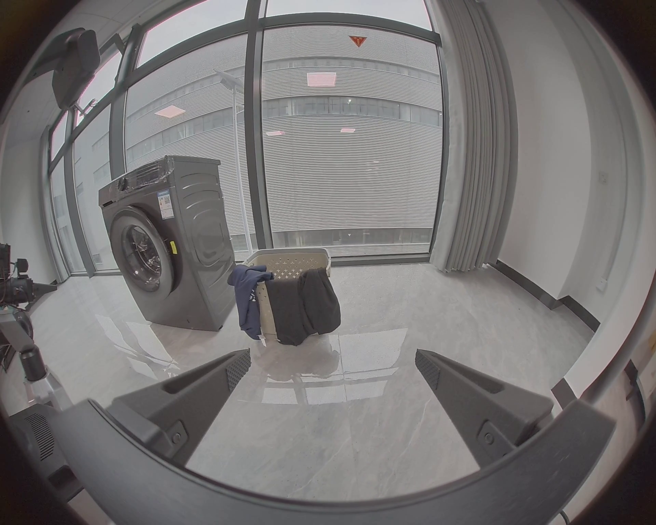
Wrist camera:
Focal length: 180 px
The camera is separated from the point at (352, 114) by 105.4 centimetres.
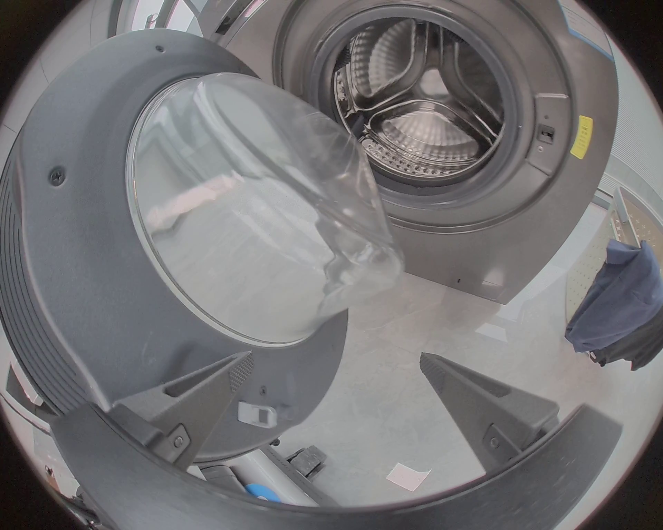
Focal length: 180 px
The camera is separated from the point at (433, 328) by 45.5 centimetres.
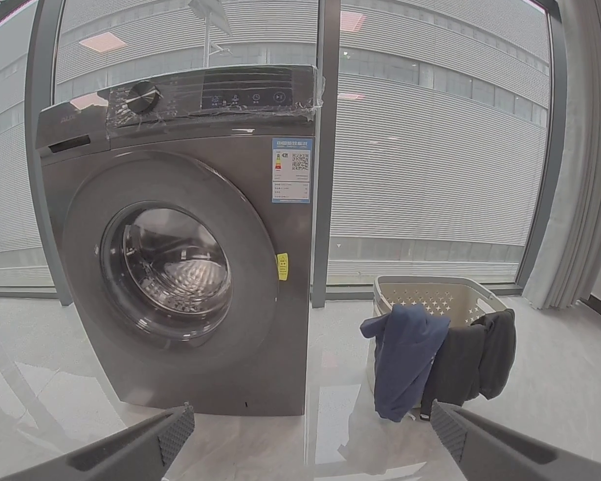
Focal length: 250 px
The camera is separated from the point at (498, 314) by 53.6 centimetres.
